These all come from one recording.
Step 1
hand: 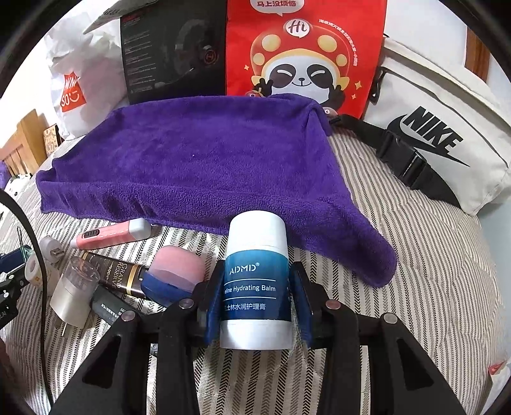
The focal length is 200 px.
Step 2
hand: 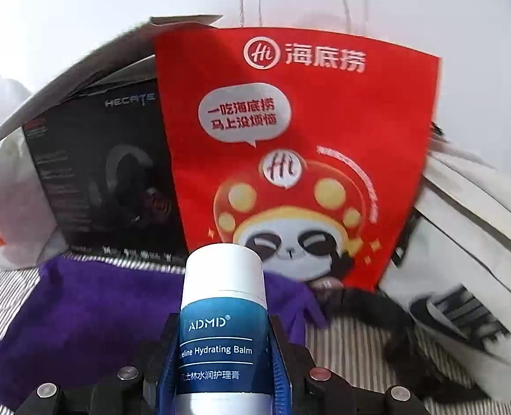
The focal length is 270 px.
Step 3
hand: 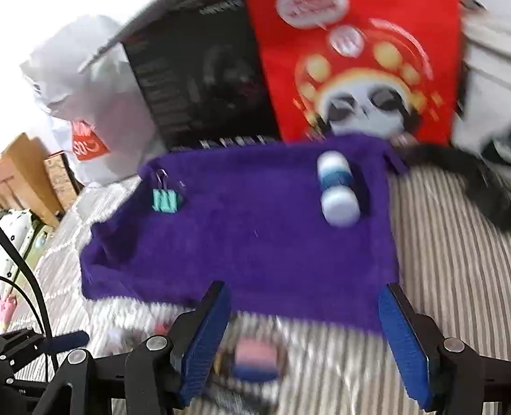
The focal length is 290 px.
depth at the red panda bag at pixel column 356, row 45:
262 mm
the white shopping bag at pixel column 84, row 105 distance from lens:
357 mm
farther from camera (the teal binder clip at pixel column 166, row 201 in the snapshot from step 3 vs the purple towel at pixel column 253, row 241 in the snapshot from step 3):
the teal binder clip
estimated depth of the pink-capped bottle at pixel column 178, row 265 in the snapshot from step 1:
107 mm
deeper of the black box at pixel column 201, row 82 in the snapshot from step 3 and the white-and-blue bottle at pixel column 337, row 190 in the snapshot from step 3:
the black box
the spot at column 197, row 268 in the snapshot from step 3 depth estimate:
302 mm
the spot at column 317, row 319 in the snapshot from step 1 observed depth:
66 mm
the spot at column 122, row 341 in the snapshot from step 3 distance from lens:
253 mm
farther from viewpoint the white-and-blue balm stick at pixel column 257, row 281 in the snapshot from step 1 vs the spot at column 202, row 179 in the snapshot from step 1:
the spot at column 202, row 179 in the snapshot from step 1
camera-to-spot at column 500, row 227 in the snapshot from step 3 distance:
214 mm
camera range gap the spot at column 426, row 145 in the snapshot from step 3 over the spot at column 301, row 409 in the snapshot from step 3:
122 mm
